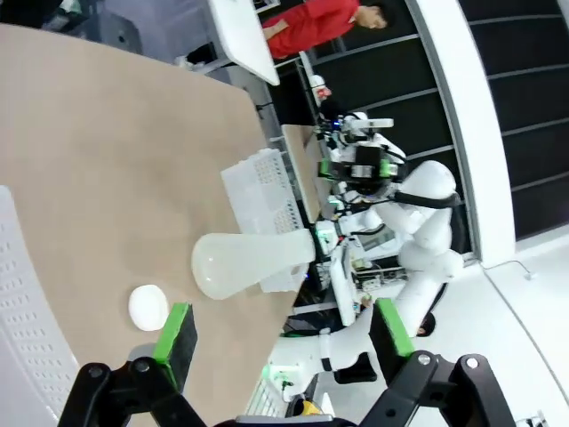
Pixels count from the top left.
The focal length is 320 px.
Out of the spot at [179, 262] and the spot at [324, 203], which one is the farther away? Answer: the spot at [324, 203]
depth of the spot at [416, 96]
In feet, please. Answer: 12.2 feet
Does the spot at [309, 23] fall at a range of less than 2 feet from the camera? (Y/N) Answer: N
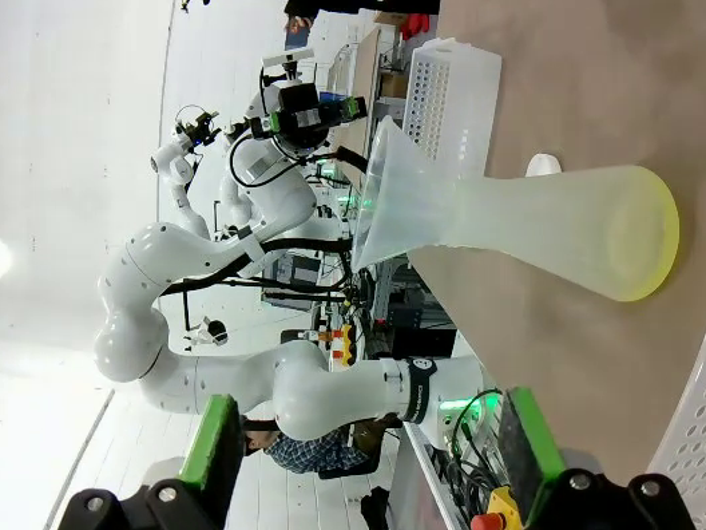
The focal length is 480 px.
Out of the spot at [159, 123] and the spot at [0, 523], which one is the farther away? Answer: the spot at [159, 123]
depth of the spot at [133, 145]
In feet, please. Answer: 13.6 feet
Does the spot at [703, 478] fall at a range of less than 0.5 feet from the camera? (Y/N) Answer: N
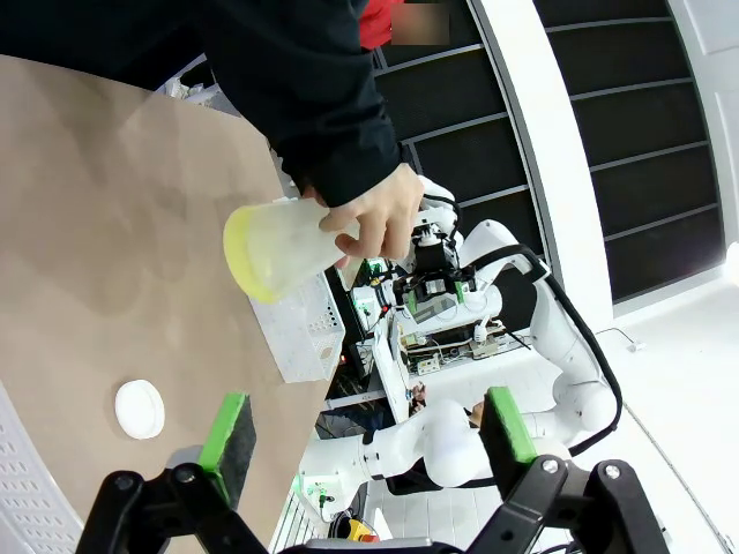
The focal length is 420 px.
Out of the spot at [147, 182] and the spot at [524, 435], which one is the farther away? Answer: the spot at [147, 182]
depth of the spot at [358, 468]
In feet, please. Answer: 2.8 feet
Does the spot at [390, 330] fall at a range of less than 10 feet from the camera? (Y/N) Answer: Y
